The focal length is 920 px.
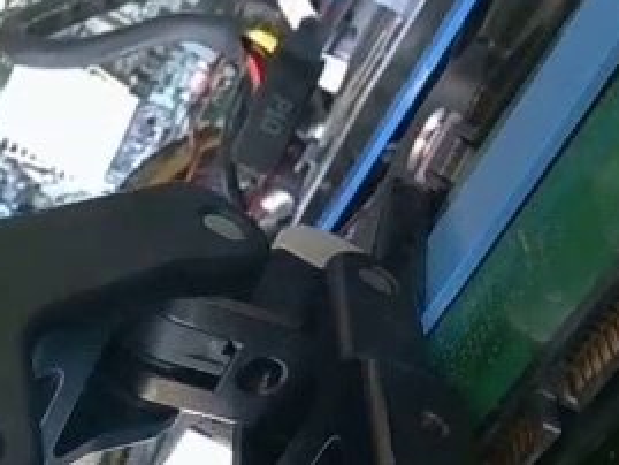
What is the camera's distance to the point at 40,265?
3.58 inches

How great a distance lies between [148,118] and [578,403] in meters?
0.287

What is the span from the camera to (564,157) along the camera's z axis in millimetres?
118

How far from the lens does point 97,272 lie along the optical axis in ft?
0.308

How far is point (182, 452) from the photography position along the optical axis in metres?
0.252

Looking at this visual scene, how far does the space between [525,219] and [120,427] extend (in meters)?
0.057

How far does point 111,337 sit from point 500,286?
49 mm

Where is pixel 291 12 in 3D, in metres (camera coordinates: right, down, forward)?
(-0.005, -0.067, 0.288)

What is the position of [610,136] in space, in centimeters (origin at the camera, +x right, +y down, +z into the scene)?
(3.7, -1.2, 10.9)

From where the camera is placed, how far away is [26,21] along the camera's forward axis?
18.8cm

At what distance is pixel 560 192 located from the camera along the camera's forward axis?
11.5cm

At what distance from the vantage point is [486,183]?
0.435ft

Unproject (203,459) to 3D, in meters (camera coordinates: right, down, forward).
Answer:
(-0.029, 0.062, 0.252)

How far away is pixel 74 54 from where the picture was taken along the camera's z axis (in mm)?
179

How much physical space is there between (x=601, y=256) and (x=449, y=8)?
11.5 cm

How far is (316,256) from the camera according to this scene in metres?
0.122
